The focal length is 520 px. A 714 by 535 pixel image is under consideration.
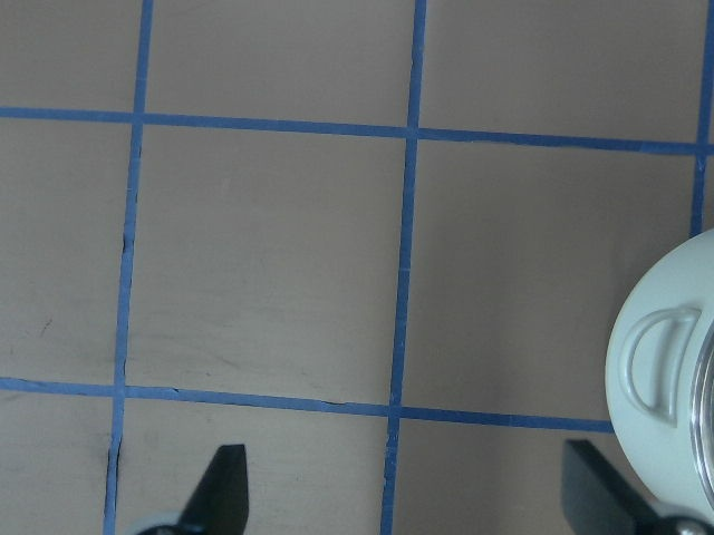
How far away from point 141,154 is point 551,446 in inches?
17.14

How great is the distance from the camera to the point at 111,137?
0.46m

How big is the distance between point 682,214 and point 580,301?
0.11m

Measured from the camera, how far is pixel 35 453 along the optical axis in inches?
17.90

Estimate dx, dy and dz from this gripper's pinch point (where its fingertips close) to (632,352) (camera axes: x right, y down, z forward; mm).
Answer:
(153, -6, 154)

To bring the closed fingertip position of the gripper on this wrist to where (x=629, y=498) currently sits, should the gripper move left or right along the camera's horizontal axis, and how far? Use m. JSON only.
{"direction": "right", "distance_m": 0.047}

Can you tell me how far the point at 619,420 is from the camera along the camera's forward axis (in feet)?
1.26

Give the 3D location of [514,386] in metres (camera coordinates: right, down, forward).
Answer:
(0.130, 0.102, 0.438)

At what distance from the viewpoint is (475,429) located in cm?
43.9

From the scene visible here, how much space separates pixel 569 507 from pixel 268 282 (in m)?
0.34

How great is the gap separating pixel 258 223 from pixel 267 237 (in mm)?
15

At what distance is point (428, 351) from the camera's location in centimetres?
44.2

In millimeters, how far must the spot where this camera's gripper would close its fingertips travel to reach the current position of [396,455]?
300

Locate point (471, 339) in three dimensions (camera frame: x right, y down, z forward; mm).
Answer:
(93, 62, 440)

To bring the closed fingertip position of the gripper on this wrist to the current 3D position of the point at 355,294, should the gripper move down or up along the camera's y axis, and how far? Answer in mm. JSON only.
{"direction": "up", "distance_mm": 34}

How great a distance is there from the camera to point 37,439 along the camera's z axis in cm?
45.5

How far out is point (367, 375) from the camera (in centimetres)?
44.3

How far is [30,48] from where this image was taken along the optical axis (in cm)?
46.0

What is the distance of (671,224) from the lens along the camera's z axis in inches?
17.11

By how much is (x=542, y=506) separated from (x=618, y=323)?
168 millimetres

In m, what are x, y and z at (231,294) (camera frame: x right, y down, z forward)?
(-0.114, 0.025, 0.450)

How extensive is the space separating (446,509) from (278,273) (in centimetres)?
24.8
